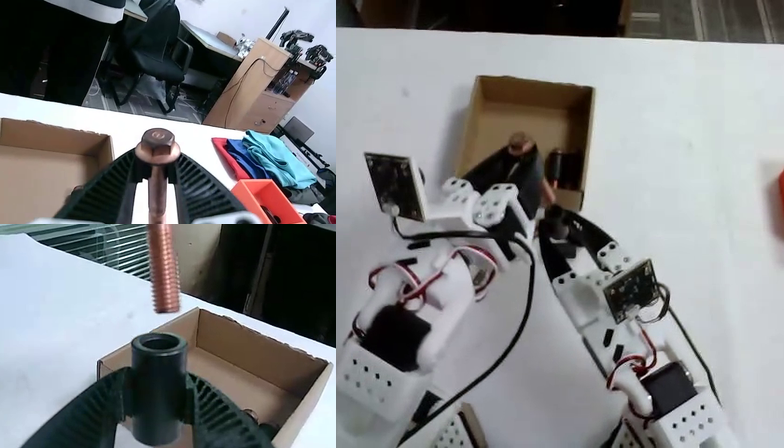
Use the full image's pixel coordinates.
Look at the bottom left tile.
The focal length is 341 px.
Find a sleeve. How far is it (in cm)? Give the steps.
Location: (159, 386)
Edge pixels: (159, 332), (159, 445)
Size in pixels = 445 − 332 = 113 px
Physical size ≈ 4.3 cm
Depth = focal length × physical size / size in pixels = 341 × 4.3 / 113 = 13.0 cm
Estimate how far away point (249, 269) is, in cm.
175.0
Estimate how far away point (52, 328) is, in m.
0.426
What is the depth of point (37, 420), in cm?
30.0
